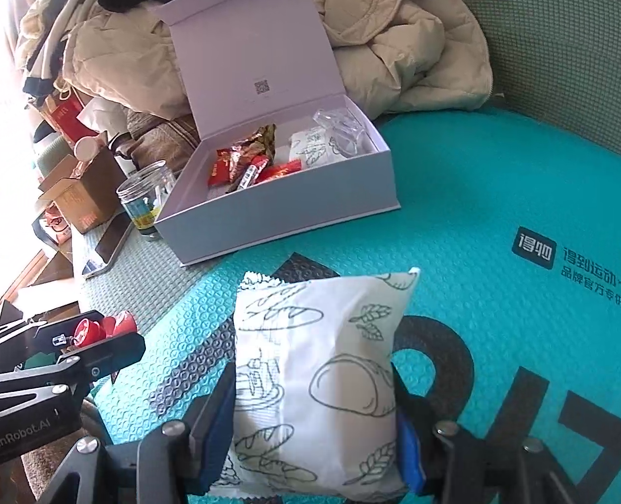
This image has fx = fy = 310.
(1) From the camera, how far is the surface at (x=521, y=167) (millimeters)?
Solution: 279 mm, roughly.
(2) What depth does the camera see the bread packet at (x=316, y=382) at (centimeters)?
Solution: Its depth is about 7.5 cm.
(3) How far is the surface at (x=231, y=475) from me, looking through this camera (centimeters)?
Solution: 7.5 cm from the camera.
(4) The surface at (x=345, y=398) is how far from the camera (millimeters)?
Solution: Depth: 73 mm.
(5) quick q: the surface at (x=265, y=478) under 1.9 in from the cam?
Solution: no
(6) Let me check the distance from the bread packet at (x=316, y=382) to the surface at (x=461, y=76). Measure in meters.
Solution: That's roughly 0.484 m.
